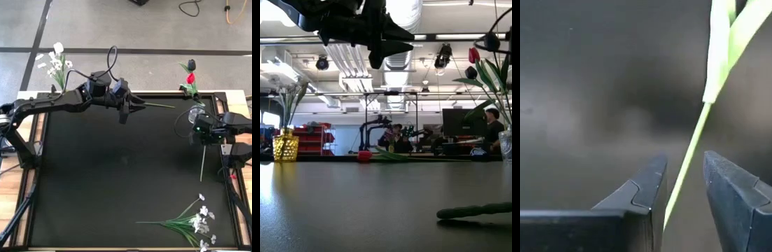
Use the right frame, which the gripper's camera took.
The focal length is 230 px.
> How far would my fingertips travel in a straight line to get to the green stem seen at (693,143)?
About 61 mm
